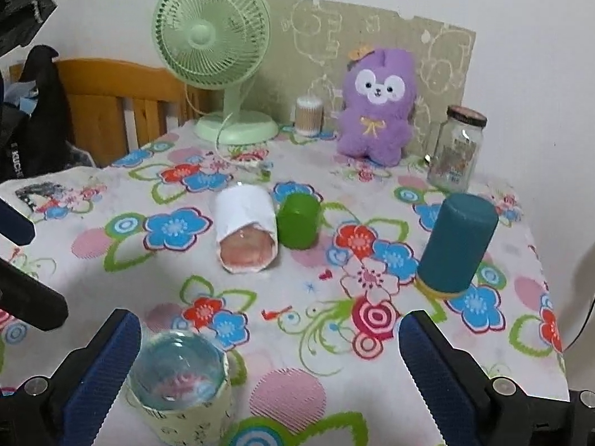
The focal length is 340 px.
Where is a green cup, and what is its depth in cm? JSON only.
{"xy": [300, 209], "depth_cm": 37.6}
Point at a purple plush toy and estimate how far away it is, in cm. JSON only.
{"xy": [378, 86], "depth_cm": 56.2}
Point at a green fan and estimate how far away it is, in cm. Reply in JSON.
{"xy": [210, 20], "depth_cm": 48.2}
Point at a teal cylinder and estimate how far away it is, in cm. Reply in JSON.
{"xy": [465, 224], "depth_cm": 28.4}
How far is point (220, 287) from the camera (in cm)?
34.1
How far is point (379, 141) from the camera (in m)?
0.580
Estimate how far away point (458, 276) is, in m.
0.314
